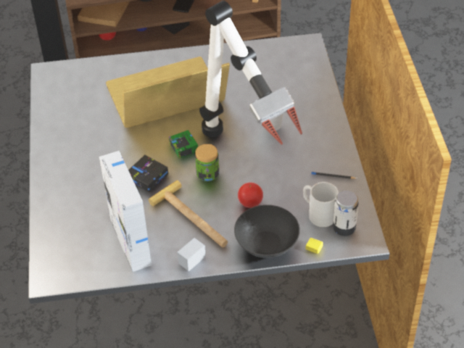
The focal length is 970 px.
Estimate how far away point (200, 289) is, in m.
3.839
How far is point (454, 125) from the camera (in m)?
4.425
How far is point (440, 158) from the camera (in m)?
2.558
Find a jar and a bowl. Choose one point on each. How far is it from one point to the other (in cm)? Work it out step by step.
Jar: at (206, 162), depth ≈ 295.5 cm
Bowl: at (267, 230), depth ≈ 287.3 cm
Difference across the image ≈ 27.0 cm
Depth difference = 295.5 − 287.3 = 8.2 cm
Distance = √(difference across the image² + depth difference²) = √(27.0² + 8.2²) = 28.2 cm
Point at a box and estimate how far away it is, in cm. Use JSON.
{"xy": [148, 172], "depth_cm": 300.2}
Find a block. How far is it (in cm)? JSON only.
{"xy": [314, 245], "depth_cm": 281.4}
